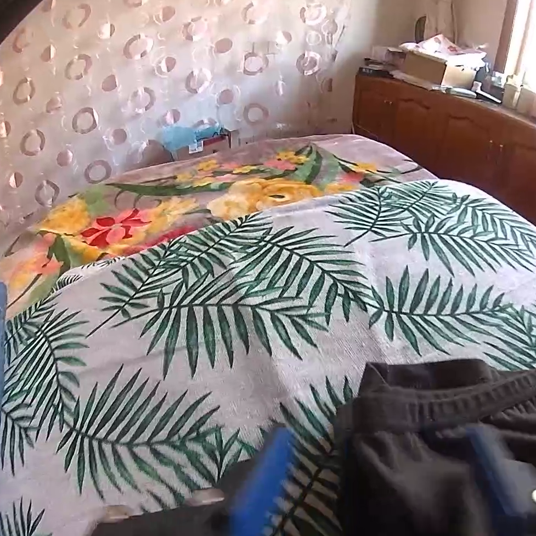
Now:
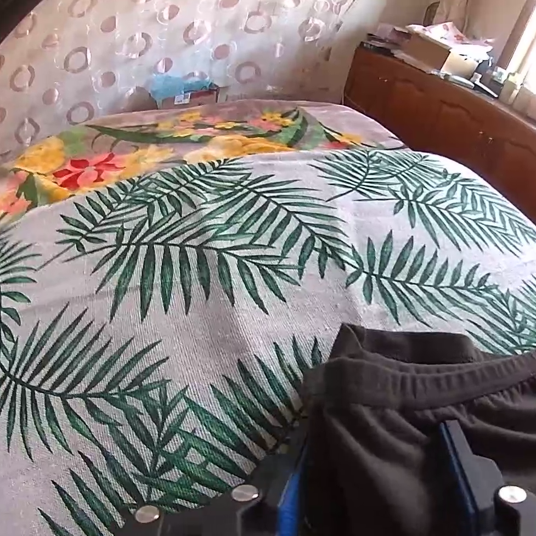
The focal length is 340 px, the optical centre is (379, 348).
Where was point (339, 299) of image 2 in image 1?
[364, 339]
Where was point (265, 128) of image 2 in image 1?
[281, 168]
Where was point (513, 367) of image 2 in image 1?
[527, 382]
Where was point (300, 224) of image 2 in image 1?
[323, 272]
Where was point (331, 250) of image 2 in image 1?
[353, 294]
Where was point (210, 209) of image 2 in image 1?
[239, 268]
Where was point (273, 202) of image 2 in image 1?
[296, 254]
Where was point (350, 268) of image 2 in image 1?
[371, 309]
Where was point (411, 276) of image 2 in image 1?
[428, 308]
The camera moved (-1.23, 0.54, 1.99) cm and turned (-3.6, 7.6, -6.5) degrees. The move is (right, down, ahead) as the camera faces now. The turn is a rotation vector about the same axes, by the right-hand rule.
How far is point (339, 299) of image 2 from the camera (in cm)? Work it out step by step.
Match in image 1: (364, 339)
Lens distortion: small
Corrected for the turn = (364, 339) rotated by (3.6, -7.6, 6.5) degrees = (321, 313)
Parallax in x = 321 - 339 = -18 px
Pixels from centre = 321 - 379 = -58 px
Depth = (focal length · move right - pixels from centre · move ahead) / parallax = (340 · (-1.23) - (-58) · 1.99) / (-18) = (-418.2 - (-115.42)) / (-18) = -302.78 / (-18) = 16.8 cm
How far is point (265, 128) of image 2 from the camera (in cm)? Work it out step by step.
Match in image 1: (281, 168)
Lens distortion: too large to triangulate
Depth by eye ≈ 82.1 cm
